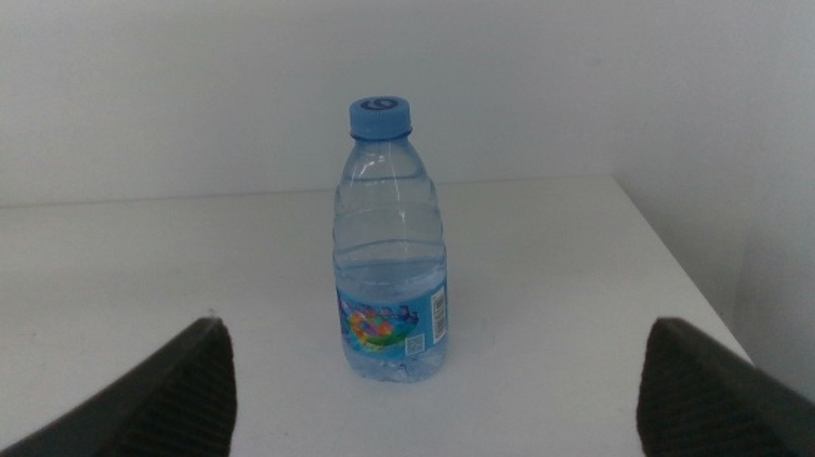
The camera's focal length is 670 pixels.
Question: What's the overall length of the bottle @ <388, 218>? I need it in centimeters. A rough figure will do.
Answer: 17 cm.

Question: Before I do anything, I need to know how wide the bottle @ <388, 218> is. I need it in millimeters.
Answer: 60 mm.

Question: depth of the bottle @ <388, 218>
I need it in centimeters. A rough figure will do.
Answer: 36 cm.

